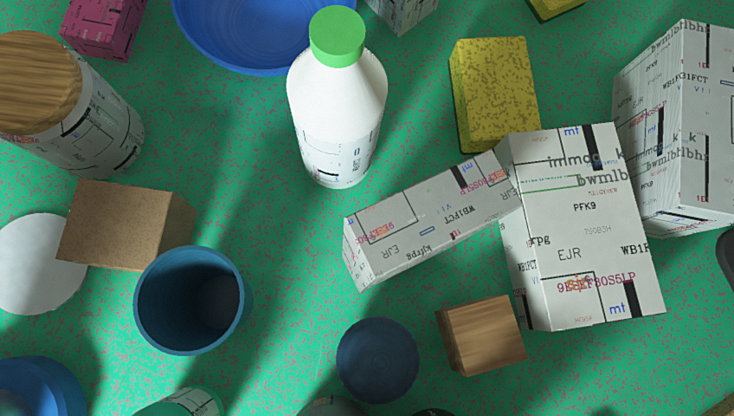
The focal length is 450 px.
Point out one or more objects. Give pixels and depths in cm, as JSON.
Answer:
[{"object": "box", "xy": [575, 230], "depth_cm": 36.6}, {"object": "cup", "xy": [190, 301], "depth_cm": 38.1}, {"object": "block", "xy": [480, 335], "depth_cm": 35.4}, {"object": "bottle", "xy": [337, 99], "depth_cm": 27.1}]

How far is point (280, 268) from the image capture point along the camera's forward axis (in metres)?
0.406

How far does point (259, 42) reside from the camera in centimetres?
45.0

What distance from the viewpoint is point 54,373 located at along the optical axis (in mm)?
353

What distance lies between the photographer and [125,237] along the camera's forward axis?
33.8 cm

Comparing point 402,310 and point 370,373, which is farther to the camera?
point 402,310

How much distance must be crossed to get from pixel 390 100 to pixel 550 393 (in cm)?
30.6

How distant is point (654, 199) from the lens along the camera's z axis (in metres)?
0.366

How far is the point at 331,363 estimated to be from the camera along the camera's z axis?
1.282ft

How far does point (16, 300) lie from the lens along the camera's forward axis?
1.256 ft

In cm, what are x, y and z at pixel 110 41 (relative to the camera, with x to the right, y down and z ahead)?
(-23.0, -14.9, 40.7)

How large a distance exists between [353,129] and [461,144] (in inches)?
6.74

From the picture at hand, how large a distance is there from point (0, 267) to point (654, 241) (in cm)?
59.0

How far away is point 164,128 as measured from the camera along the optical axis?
42.8 cm

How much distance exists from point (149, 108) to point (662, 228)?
0.482m

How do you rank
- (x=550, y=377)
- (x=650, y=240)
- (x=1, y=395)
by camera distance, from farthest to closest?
(x=650, y=240) > (x=550, y=377) > (x=1, y=395)

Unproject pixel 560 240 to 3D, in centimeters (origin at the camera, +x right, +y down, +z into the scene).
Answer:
(15.5, 2.6, 36.4)

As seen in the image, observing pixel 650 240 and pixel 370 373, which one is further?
pixel 650 240
